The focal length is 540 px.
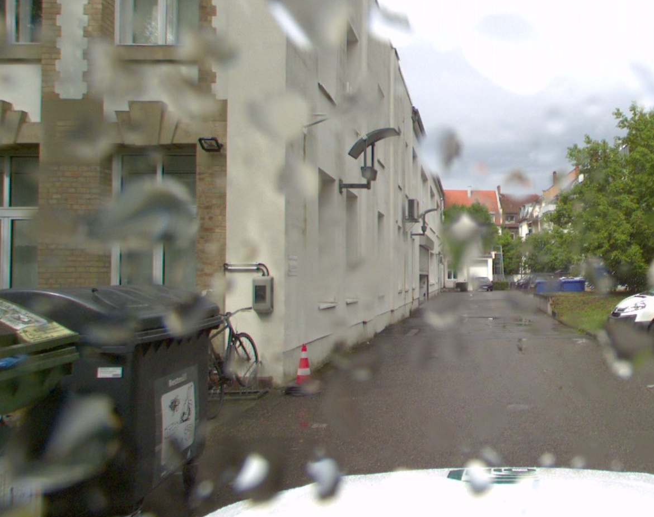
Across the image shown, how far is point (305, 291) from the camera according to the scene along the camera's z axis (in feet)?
28.1

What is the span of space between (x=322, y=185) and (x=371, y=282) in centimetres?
362

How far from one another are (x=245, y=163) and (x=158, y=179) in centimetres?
143

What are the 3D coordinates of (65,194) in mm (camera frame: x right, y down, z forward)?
(-3320, -852, 8662)

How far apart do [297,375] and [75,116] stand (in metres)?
4.65

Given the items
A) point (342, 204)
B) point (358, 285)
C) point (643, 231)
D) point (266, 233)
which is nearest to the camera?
point (266, 233)

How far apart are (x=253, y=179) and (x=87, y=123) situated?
240 centimetres

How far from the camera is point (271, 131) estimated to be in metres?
7.87

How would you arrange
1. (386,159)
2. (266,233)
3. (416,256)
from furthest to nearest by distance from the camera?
(416,256) → (386,159) → (266,233)

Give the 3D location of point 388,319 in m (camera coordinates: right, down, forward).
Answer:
(1.94, 1.82, 16.57)

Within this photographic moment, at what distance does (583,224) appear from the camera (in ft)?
69.3

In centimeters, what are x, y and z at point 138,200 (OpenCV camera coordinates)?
(-247, -80, 874)

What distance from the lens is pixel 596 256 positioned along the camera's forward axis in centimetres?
1993

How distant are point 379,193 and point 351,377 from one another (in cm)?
818

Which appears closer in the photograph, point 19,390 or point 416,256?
point 19,390

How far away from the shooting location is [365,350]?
10.8m

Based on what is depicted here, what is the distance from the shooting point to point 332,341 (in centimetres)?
1014

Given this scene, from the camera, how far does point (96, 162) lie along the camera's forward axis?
8592mm

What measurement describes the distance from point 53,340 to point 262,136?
5746 mm

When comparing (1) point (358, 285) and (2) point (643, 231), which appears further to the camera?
(2) point (643, 231)

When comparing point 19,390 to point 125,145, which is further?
point 125,145

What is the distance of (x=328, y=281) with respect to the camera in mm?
10451

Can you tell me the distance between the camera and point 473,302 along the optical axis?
1210 inches
